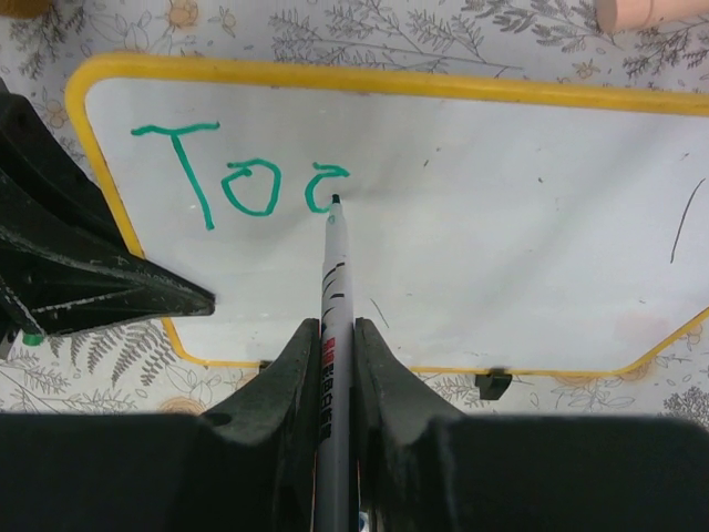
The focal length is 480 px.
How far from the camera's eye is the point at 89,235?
7.85 inches

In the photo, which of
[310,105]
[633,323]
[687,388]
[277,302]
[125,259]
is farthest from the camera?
[687,388]

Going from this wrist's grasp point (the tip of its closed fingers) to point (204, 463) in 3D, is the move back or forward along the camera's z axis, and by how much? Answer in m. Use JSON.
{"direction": "back", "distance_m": 0.112}

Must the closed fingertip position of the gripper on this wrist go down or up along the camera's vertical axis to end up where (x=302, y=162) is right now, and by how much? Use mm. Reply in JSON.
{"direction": "up", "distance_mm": 57}

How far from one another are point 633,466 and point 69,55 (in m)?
0.371

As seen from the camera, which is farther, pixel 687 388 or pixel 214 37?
pixel 687 388

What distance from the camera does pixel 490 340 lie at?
0.939 feet

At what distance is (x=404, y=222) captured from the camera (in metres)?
0.200

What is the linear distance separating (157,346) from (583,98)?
295 mm

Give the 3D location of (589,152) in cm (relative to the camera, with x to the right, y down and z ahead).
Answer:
(8.3, -4.0, 17.2)

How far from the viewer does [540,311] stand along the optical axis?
0.852ft

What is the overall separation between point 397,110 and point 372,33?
18.8 cm

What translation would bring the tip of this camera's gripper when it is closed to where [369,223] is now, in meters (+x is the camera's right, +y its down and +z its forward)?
(0.011, -0.038, 0.051)

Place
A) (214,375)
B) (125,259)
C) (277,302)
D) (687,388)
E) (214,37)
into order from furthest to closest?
(687,388)
(214,375)
(214,37)
(277,302)
(125,259)

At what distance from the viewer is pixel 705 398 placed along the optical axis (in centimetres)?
36.2

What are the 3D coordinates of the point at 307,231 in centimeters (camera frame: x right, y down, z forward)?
(-2.0, -1.5, 20.4)

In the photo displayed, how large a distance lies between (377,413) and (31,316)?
0.647 ft

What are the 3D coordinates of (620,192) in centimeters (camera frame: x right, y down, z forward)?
(10.3, -2.9, 18.8)

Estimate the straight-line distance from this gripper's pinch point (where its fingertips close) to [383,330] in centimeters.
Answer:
12.9

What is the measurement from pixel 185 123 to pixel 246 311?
122 mm

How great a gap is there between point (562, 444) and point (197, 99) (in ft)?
0.490

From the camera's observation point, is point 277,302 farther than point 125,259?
Yes

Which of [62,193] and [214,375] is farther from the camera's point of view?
[214,375]

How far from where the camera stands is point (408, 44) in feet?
1.040

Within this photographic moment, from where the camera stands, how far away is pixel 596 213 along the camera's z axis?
0.647 ft

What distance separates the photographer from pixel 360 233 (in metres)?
0.205

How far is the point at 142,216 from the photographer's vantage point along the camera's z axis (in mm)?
194
